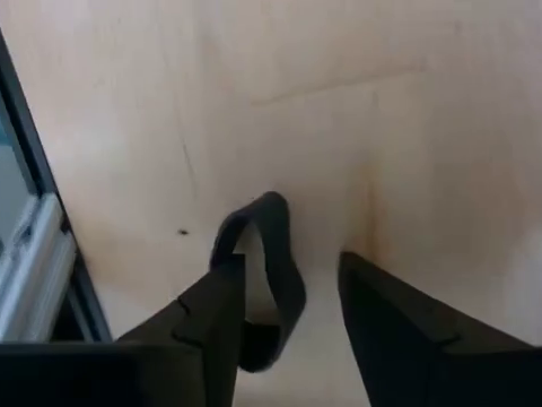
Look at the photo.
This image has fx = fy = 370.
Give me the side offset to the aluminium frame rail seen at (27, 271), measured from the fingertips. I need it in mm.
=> Close to 102 mm to the left.
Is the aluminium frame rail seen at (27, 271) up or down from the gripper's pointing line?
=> Shift down.
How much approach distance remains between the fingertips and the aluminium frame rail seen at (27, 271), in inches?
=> The aluminium frame rail seen at (27, 271): 1.2 in.
